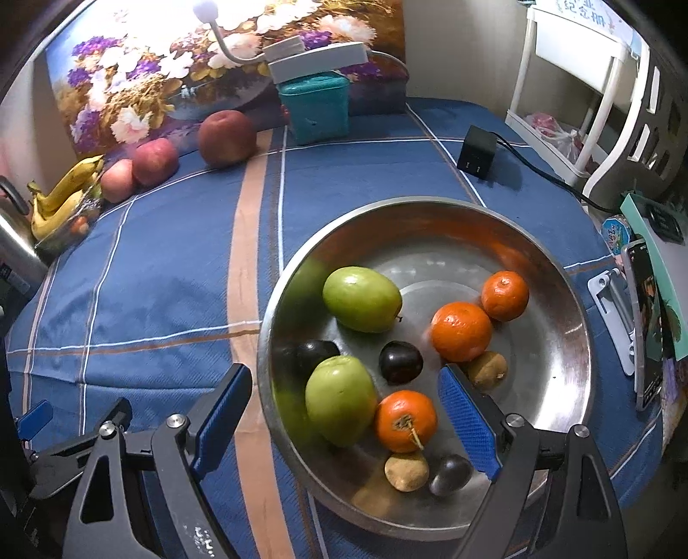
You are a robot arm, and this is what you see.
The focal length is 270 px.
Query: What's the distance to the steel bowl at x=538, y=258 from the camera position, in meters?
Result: It's roughly 0.17 m from the lens.
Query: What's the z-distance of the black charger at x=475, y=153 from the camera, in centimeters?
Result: 23 cm from the camera.
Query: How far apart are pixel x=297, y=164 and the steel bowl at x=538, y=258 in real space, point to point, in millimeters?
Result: Best guess: 260 mm.
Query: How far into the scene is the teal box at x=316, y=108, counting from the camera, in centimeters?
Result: 25 cm or so.
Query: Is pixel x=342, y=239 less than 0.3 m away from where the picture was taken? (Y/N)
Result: Y.
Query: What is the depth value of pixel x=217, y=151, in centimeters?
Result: Close to 25 cm.
